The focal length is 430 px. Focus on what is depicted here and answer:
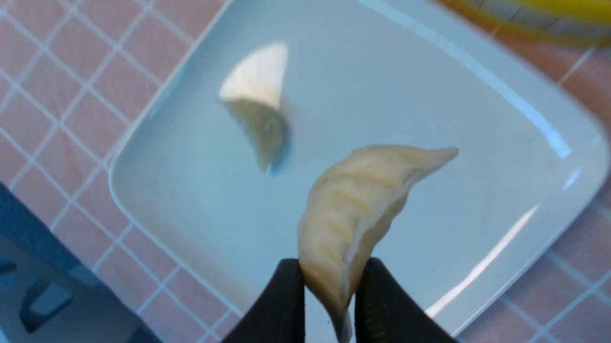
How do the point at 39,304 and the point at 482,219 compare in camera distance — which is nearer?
the point at 482,219

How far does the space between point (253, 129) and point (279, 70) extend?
4.2 centimetres

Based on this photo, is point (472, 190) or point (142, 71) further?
point (142, 71)

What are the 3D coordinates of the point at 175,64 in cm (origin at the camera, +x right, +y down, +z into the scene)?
(-9.5, -7.9, 29.8)

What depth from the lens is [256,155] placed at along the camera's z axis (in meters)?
0.279

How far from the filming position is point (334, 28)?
0.874 ft

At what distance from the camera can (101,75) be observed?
1.015ft

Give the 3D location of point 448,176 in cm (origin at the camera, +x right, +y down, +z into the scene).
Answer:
(7.9, -0.2, 25.6)

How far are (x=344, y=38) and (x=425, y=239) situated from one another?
0.132 m

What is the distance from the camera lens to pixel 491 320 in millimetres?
260

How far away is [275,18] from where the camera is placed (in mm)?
270

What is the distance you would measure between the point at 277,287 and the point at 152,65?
0.825 feet

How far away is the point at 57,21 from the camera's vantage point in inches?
12.41

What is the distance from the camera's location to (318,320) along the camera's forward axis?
0.278 m

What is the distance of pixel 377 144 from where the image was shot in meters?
0.263

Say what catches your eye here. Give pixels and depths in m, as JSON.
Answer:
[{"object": "held dumpling", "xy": [363, 200], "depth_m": 0.106}]

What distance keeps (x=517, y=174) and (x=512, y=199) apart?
0.048 ft
